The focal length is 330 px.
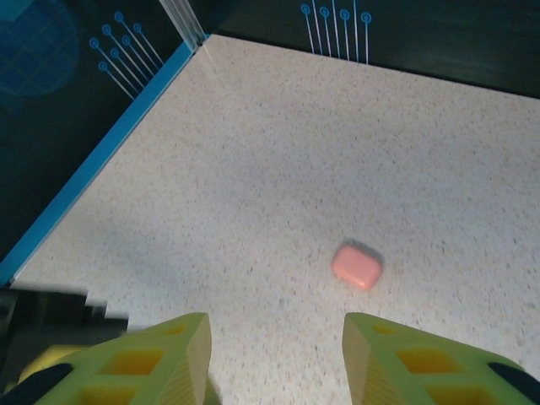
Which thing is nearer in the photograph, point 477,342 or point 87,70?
point 477,342

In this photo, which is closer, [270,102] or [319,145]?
[319,145]

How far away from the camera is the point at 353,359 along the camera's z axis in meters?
0.082

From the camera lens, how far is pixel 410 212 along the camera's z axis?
44.3cm

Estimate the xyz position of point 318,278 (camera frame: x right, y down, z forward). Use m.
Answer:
(0.063, 0.096, 0.441)

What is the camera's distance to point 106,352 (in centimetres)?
6.9

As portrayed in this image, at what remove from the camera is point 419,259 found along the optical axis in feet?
1.359

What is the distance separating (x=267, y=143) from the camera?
56.5 centimetres

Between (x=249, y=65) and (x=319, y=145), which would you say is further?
(x=249, y=65)

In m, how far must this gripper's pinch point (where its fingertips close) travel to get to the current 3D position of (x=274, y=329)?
0.358

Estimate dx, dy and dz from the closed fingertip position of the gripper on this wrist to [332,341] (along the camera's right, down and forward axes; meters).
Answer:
(0.073, 0.131, 0.310)

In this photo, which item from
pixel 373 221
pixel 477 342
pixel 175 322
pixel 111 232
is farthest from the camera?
pixel 111 232

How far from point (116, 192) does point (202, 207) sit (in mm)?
195

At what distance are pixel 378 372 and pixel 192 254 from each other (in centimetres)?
47.2

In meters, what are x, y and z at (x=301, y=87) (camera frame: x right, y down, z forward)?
(0.055, -0.215, 0.597)

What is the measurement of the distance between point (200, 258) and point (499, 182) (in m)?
0.427

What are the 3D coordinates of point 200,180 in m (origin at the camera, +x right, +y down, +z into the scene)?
(-0.122, -0.043, 0.570)

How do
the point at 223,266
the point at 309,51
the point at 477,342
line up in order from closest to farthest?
the point at 477,342 < the point at 223,266 < the point at 309,51

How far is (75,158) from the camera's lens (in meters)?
0.683

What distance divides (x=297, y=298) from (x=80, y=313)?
0.315 m

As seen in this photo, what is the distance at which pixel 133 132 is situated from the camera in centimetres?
67.7

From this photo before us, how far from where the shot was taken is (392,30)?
1.643 feet

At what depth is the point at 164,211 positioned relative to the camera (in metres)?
0.565

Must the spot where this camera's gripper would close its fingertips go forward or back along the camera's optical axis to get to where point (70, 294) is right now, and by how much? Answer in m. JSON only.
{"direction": "forward", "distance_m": 0.063}

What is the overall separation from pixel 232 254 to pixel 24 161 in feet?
1.462

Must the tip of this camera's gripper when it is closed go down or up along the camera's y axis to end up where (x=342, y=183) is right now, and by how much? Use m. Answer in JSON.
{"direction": "up", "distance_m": 0.068}

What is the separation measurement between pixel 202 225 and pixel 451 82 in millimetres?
453
